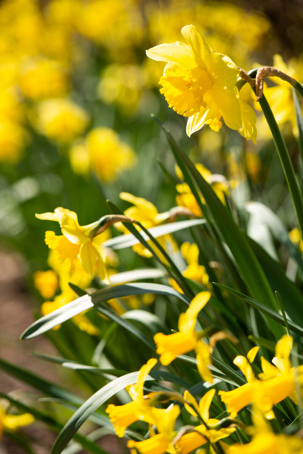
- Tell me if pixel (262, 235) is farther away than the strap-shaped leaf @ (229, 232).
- Yes
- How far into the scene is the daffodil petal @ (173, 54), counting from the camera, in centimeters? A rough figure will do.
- It's 40 centimeters away.
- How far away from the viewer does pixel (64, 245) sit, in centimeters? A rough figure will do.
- About 43 centimeters.
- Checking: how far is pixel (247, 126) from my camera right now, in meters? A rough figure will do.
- Roughly 0.39 meters from the viewpoint.
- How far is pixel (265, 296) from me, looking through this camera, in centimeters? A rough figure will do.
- That's 45 centimeters.
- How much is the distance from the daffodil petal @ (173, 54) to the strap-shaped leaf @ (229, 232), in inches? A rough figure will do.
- ~6 inches
